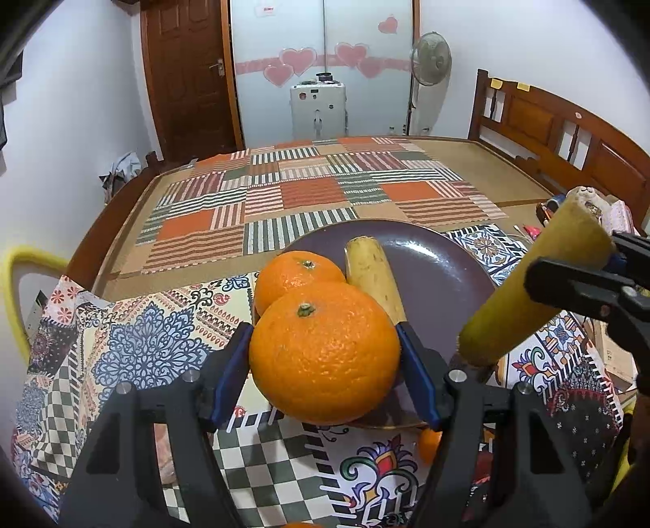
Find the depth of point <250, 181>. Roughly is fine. 82cm
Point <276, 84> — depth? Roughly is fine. 152cm
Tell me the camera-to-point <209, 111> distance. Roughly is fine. 194cm
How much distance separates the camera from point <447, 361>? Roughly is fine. 15cm
